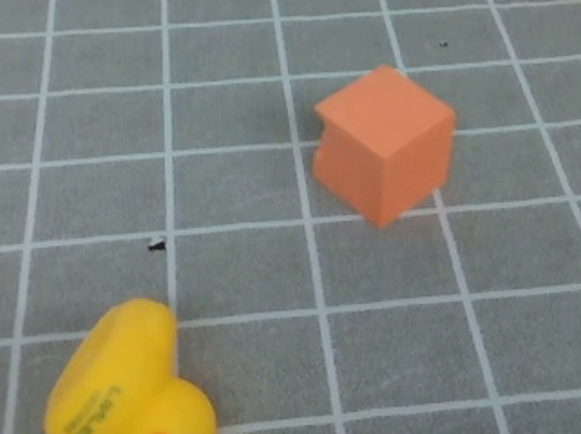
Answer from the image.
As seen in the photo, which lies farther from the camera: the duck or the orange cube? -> The orange cube
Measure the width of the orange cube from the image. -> 2.2 inches
